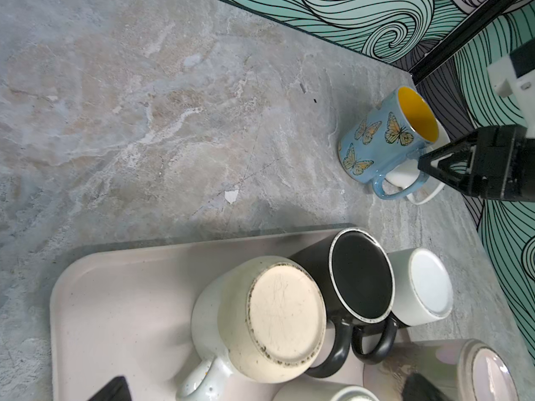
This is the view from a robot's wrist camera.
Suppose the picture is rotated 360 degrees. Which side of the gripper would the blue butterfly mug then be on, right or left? right
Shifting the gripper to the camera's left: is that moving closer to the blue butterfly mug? no
